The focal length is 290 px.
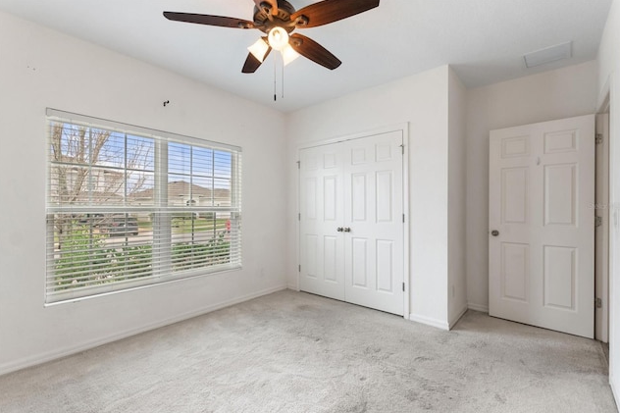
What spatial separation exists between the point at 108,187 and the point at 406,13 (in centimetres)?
286

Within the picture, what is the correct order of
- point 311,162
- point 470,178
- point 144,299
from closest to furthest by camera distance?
point 144,299
point 470,178
point 311,162

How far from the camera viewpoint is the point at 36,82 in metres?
2.25

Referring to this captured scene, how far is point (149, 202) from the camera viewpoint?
2.91 meters

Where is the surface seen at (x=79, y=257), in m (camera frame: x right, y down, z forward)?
(-1.96, 0.43, 2.46)

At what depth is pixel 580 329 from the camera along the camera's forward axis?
8.79 ft

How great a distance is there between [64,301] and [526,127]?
4.56 meters

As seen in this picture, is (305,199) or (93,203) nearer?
(93,203)

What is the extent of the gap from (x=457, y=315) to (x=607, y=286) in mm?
1259

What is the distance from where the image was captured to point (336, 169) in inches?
148

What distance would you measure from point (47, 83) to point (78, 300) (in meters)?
1.78

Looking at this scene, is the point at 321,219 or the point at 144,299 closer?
the point at 144,299

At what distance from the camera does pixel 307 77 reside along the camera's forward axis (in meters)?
3.10

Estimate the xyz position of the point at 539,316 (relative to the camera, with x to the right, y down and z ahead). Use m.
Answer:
(2.28, 1.09, 2.89)

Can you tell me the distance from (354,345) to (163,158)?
8.58 ft

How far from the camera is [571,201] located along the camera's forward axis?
275cm

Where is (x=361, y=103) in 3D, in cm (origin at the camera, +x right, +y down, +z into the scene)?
(62, -124, 350)

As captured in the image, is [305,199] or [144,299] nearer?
[144,299]

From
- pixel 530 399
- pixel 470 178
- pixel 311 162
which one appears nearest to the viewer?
pixel 530 399

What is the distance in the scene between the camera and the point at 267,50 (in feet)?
6.71

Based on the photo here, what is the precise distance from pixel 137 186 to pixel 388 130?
2.69m

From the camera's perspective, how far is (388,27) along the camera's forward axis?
89.3 inches

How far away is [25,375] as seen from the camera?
81.3 inches
